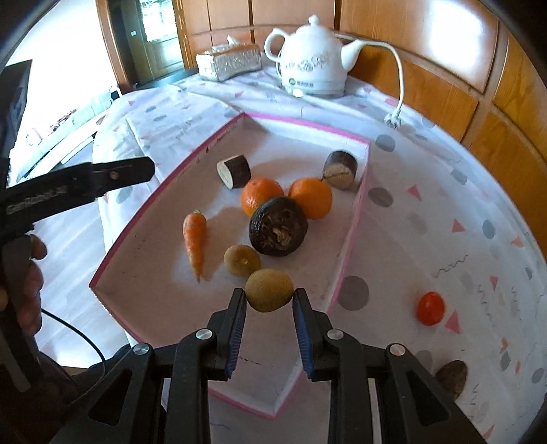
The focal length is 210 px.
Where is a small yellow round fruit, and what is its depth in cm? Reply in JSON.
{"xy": [268, 289], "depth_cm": 10.5}
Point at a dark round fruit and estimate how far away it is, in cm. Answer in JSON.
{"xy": [278, 227], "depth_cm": 15.2}
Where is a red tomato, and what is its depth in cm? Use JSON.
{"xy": [430, 313], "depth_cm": 13.2}
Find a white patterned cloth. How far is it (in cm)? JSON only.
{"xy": [439, 227], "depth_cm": 19.4}
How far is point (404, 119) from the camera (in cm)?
31.8
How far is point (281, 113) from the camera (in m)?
0.31
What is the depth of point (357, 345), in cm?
6.8
